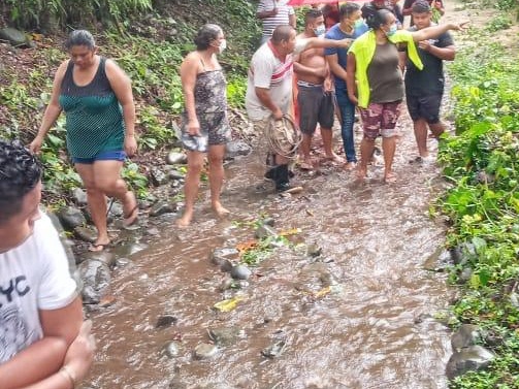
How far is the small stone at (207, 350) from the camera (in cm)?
418.8
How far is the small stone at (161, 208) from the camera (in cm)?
647.7
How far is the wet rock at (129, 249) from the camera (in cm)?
575.0
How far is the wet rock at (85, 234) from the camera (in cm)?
587.5
